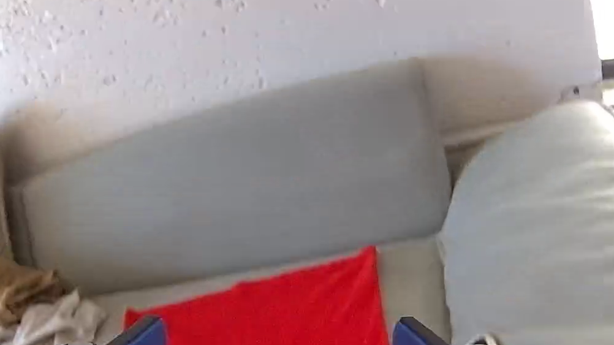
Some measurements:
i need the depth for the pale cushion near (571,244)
Roughly 16.2in
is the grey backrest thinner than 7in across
Nope
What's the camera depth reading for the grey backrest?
Roughly 27.5in
